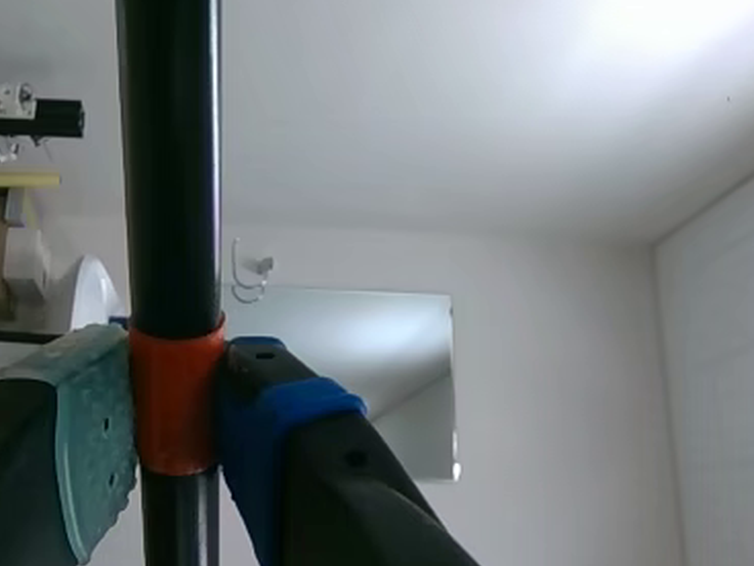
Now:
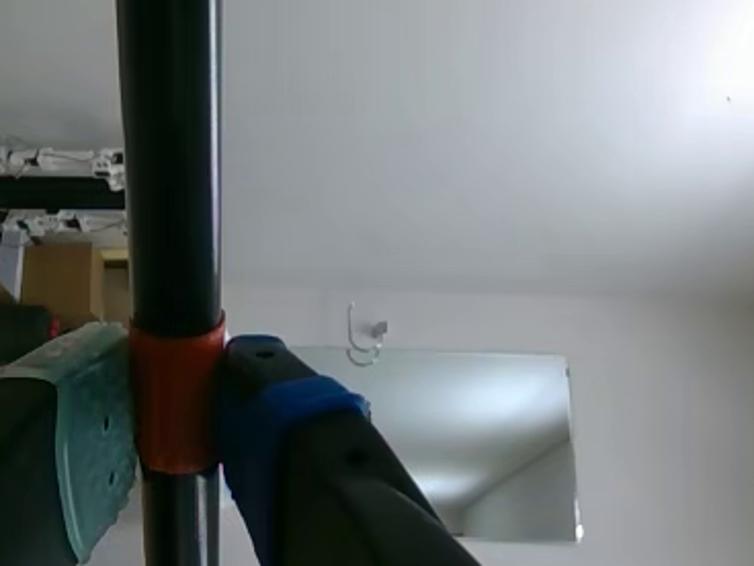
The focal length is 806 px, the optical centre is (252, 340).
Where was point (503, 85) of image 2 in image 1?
[394, 11]
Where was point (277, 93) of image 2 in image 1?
hidden
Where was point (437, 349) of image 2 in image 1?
[323, 286]
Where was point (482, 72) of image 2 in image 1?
out of view
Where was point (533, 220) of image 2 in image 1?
[422, 156]
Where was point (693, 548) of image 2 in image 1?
[562, 482]
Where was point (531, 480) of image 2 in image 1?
[412, 419]
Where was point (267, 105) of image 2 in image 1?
hidden
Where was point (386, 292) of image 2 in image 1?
[272, 226]
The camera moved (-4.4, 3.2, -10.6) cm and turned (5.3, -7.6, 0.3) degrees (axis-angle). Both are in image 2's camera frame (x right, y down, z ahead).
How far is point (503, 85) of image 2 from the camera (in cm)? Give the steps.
Match in image 1: (394, 11)
Lens distortion: small
With the camera's turn undone = (394, 11) rotated by (-5.3, 7.6, -0.3) degrees = (499, 85)
Parallax in x = 499 − 503 = -4 px, too small to triangulate
Estimated depth ≈ 190.1 cm
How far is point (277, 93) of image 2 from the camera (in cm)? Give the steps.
Match in image 1: hidden, so can't triangulate
Estimated depth ≈ 197.7 cm
